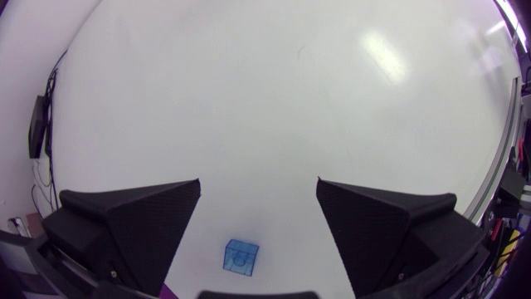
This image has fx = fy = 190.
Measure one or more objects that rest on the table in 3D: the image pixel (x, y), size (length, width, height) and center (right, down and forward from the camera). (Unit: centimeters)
blue transparent block: [240, 257], [3.3, 3.2, 2.2], [-2.5, 11.4, 17.7] cm

